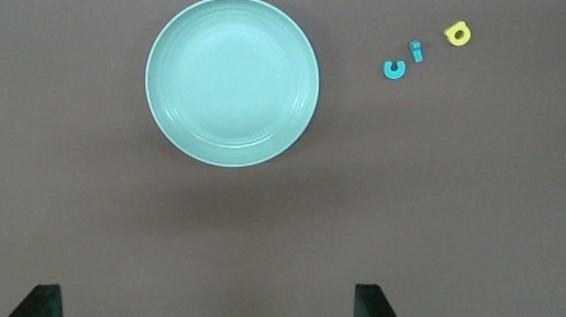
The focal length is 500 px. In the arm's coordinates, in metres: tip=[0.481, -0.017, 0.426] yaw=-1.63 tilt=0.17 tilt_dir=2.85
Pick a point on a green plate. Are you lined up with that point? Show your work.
Green plate: at (232, 71)
Spot straight below the gripper: (245, 71)
Error right in the image ~ -0.015 m
Error up in the image ~ -0.001 m
Image right, in the arm's axes = (cos(yaw), sin(yaw)) = (cos(-1.63), sin(-1.63)) = (-0.059, -0.998)
Image up, in the arm's axes = (-sin(yaw), cos(yaw)) = (0.998, -0.059)
Move = error right * image right + error up * image up = -0.015 * (-0.059, -0.998) + (-0.001) * (0.998, -0.059) = (0.000, 0.015) m
Target = tip + move = (0.481, -0.017) + (0.000, 0.015) = (0.481, -0.002) m
Distance to move = sqrt(0.000**2 + 0.015**2) = 0.015 m
Lined up (within 0.02 m)? 0.015 < 0.02, so yes
